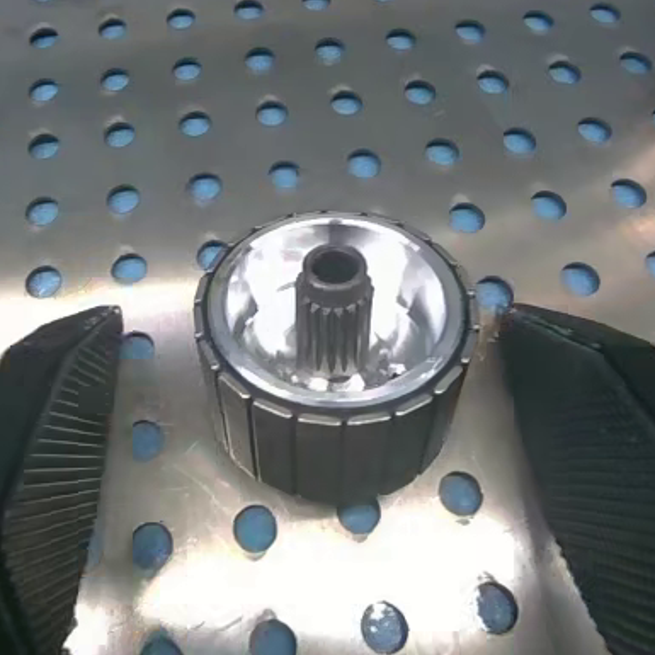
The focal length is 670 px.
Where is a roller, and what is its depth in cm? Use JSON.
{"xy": [337, 353], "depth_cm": 8.8}
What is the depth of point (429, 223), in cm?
12.5
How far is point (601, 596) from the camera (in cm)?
7.4
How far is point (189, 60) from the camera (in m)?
0.153
